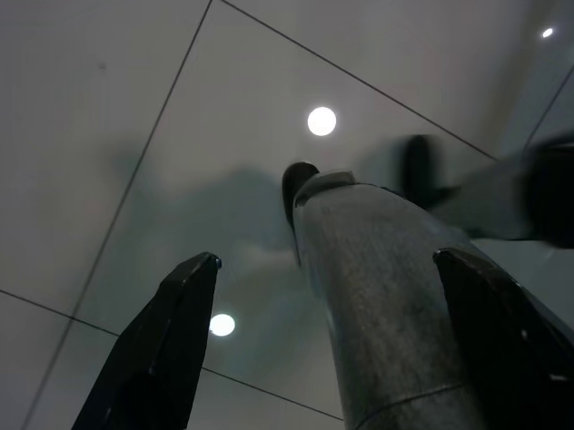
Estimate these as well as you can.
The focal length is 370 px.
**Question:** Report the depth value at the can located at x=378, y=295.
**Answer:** 5.0in

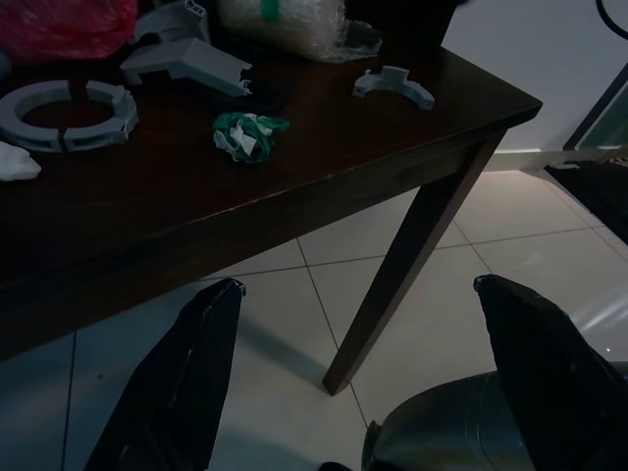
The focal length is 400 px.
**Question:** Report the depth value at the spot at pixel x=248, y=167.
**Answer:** 10.0in

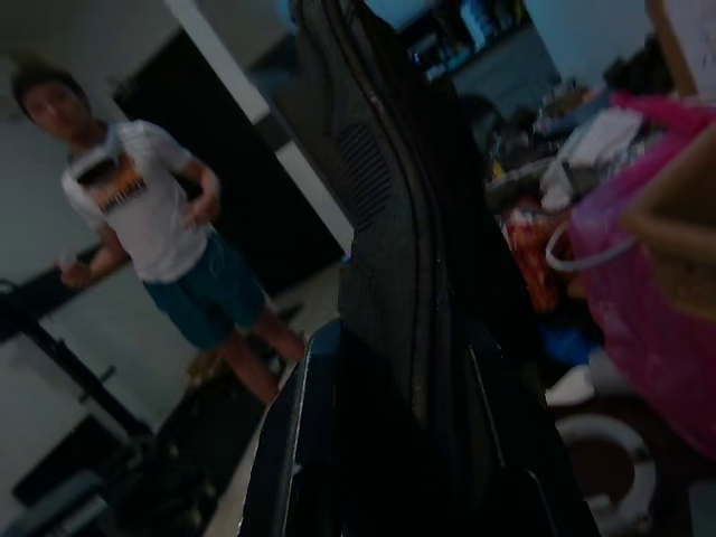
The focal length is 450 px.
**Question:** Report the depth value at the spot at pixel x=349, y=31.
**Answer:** 4.4in

